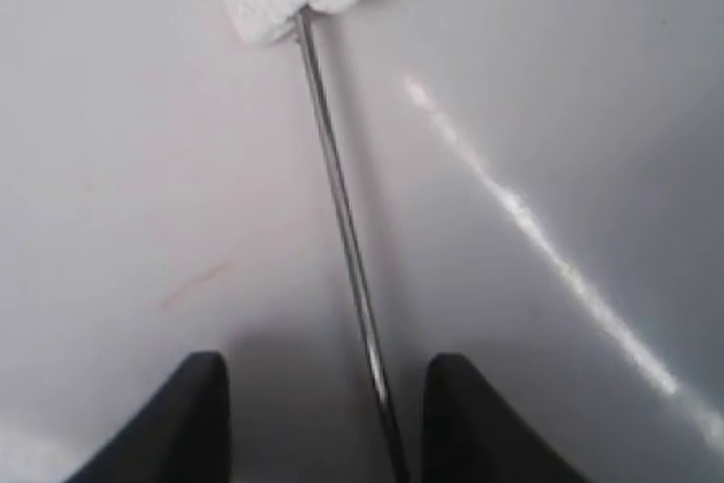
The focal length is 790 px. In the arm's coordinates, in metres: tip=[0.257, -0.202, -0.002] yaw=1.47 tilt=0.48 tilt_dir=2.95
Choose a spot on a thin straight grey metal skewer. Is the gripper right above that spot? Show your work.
Thin straight grey metal skewer: at (351, 244)
Spot straight below the gripper: (327, 403)
Offset right in the picture ≈ 0.003 m
Offset up in the picture ≈ 0.025 m
Picture right, in the arm's axes = (cos(yaw), sin(yaw)) = (cos(1.47), sin(1.47)) = (0.101, 0.995)
Picture up, in the arm's axes = (-sin(yaw), cos(yaw)) = (-0.995, 0.101)
Move = offset right × picture right + offset up × picture up = 0.003 × (0.101, 0.995) + 0.025 × (-0.995, 0.101) = (-0.025, 0.006) m
Goal = tip + move = (0.257, -0.202) + (-0.025, 0.006) = (0.232, -0.196) m
Distance to move = √((-0.025)² + 0.006²) = 0.026 m
Lined up (within 0.02 m)? 0.026 ≥ 0.02, so no
